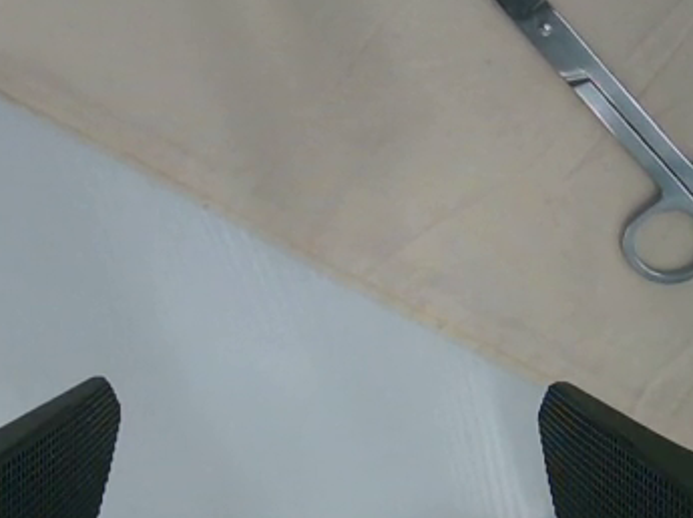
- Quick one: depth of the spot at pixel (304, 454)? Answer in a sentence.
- Its depth is about 30.2 centimeters.
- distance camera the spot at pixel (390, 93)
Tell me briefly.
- Estimated at 23.1 centimeters.
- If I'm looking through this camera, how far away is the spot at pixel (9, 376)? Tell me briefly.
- Depth: 30.9 centimeters.
